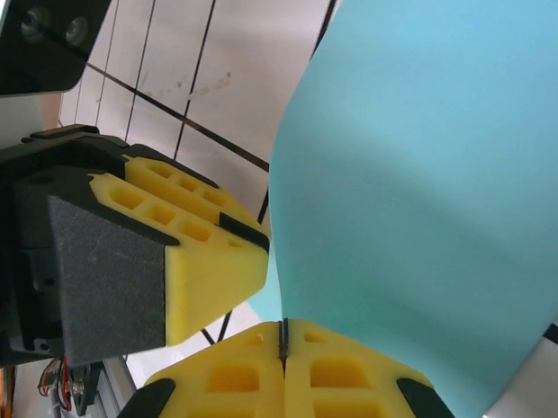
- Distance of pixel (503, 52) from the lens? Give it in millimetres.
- Depth: 96mm.
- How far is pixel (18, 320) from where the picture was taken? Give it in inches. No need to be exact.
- Looks like 4in.
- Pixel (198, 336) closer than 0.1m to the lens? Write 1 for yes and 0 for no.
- 0
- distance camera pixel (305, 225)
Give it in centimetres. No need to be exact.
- Looks like 15cm.
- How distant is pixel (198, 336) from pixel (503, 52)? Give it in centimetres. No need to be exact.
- About 19cm.
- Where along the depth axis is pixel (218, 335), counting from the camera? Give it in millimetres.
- Maybe 188mm.
